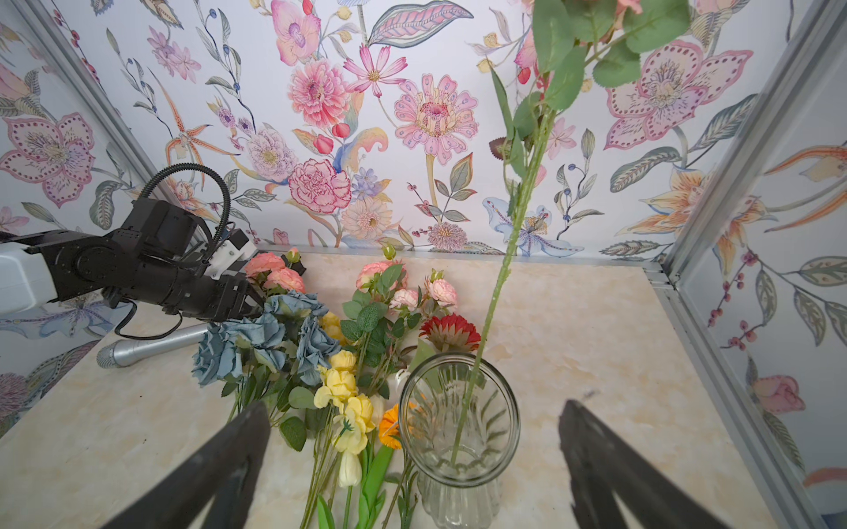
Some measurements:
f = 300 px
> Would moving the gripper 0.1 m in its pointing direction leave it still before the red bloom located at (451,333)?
Yes.
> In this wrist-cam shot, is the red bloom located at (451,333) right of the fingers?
Yes.
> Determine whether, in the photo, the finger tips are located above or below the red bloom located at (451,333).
Below.
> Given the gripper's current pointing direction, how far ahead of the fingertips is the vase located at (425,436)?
10.2 cm.
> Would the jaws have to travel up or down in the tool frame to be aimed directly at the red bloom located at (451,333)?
Down.
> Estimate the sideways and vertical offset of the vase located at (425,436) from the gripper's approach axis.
0.9 cm right; 16.0 cm down.
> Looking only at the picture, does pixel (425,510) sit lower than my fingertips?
Yes.
